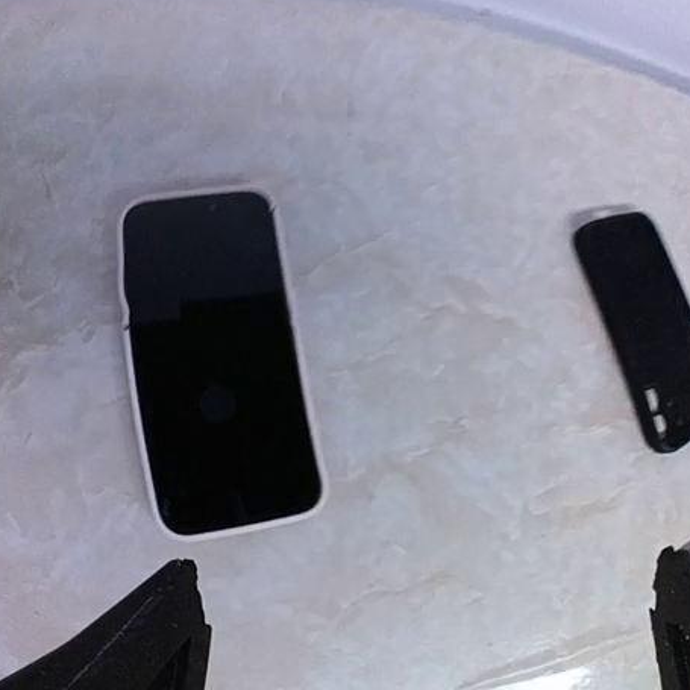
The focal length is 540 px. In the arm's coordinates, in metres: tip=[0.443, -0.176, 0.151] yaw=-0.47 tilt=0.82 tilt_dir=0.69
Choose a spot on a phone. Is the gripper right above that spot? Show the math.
Phone: pixel (232, 461)
Going straight down, the gripper lands at: (301, 528)
Offset right in the picture: about -0.031 m
Offset up in the picture: about 0.029 m
Picture right, in the arm's axes = (cos(yaw), sin(yaw)) = (cos(-0.47), sin(-0.47)) = (0.892, -0.453)
Picture up, in the arm's axes = (-sin(yaw), cos(yaw)) = (0.453, 0.892)
Move = offset right * picture right + offset up * picture up = -0.031 * (0.892, -0.453) + 0.029 * (0.453, 0.892) = (-0.015, 0.040) m
New position = tip + move = (0.443, -0.176) + (-0.015, 0.040) = (0.428, -0.136) m
Distance to move = sqrt((-0.015)^2 + 0.040^2) = 0.043 m
Lined up (within 0.02 m)? 0.043 >= 0.02, so no
